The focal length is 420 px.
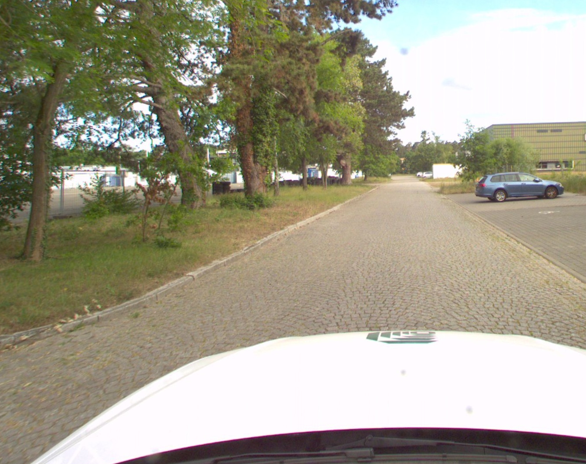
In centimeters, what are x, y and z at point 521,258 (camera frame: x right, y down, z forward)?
(419, 54, 719)

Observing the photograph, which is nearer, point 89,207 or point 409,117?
point 89,207

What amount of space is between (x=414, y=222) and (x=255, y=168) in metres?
6.73

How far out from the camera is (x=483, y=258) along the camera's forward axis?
7179mm

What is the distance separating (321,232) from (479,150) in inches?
895

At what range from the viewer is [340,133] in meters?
19.5

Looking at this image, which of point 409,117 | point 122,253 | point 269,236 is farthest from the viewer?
point 409,117

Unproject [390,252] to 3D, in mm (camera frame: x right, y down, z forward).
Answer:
(1919, 420, 8170)

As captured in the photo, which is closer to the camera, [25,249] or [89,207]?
[25,249]

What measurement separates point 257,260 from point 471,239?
15.5ft

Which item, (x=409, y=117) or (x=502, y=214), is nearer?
(x=502, y=214)

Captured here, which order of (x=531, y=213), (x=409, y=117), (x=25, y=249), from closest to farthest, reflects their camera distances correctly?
(x=25, y=249), (x=531, y=213), (x=409, y=117)

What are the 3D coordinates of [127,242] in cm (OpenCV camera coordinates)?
(-351, 15, 1073)

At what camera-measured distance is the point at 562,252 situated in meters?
7.39

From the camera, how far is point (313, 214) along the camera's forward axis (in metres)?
16.3

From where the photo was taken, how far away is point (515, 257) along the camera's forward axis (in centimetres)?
717

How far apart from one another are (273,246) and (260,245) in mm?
295

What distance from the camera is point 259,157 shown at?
54.8 feet

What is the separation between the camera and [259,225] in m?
12.4

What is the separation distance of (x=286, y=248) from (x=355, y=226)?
3.59m

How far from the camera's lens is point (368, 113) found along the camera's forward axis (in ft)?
134

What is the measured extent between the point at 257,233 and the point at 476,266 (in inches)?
246

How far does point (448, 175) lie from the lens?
65.4 meters
